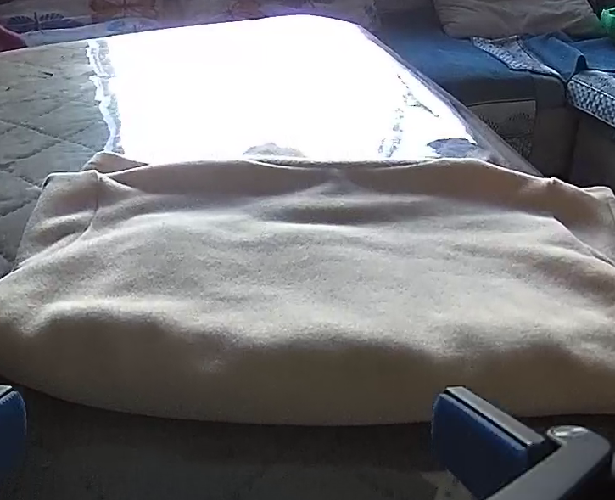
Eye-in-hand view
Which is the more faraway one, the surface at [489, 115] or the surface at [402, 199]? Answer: Seen from the camera, of the surface at [489, 115] and the surface at [402, 199] the further one is the surface at [489, 115].
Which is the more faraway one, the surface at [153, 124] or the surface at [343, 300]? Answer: Seen from the camera, of the surface at [153, 124] and the surface at [343, 300] the further one is the surface at [153, 124].
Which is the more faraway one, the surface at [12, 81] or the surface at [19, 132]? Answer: Seen from the camera, of the surface at [12, 81] and the surface at [19, 132] the further one is the surface at [12, 81].
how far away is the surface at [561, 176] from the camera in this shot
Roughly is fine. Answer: As far as I can tell, the surface at [561, 176] is 1.66 m from the camera.
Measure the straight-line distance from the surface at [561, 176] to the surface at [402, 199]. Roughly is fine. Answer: A straight line from the surface at [561, 176] to the surface at [402, 199] would be 1.55 m long.
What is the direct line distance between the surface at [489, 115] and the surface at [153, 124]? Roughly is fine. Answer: Going straight from the surface at [489, 115] to the surface at [153, 124] covers 1.29 m.
